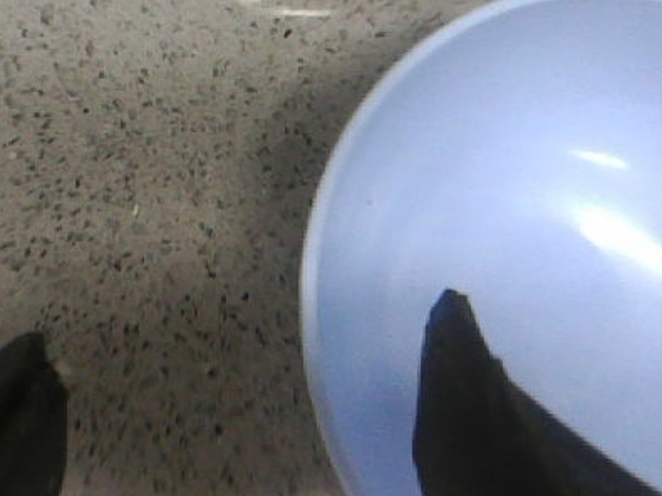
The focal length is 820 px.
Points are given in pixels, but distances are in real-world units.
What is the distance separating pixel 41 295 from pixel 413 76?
4.04 inches

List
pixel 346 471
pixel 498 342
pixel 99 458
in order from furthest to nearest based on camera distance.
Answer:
pixel 498 342
pixel 99 458
pixel 346 471

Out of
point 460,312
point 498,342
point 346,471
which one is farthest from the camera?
point 498,342

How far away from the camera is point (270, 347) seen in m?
0.204

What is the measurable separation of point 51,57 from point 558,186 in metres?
0.135

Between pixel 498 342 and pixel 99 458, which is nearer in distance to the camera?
pixel 99 458

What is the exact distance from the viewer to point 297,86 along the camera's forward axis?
216mm

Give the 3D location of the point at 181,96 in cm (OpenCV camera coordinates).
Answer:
(-3.9, -3.9, 20.9)

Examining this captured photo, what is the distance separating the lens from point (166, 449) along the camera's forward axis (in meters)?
0.196

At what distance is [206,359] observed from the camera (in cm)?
20.1

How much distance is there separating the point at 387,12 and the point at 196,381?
0.111m

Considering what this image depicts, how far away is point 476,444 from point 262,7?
0.150m

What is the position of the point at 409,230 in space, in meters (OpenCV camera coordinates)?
(0.019, -0.004, 0.204)

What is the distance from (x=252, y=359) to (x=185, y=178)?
0.049 meters

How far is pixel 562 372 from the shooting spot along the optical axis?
0.724ft

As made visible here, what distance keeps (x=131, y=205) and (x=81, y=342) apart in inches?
1.41

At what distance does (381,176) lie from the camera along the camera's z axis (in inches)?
7.17

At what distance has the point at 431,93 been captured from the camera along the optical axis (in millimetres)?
175

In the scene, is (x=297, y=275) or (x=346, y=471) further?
(x=297, y=275)

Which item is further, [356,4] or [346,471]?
[356,4]

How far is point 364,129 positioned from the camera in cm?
15.8

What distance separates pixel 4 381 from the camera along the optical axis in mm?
94

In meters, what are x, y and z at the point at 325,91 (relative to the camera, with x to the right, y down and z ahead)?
(-0.001, -0.042, 0.217)
